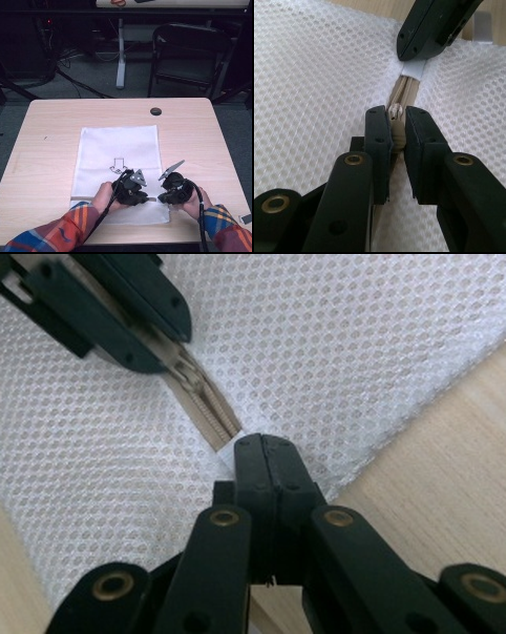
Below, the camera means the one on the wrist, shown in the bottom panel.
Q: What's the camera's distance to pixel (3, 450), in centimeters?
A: About 11.5 cm
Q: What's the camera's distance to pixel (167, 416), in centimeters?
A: About 11.5 cm
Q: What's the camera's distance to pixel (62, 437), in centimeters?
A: About 10.8 cm
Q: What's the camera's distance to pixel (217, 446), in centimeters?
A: About 10.4 cm
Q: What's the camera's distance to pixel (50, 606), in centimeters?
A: About 11.4 cm
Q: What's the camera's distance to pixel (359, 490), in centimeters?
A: About 10.7 cm
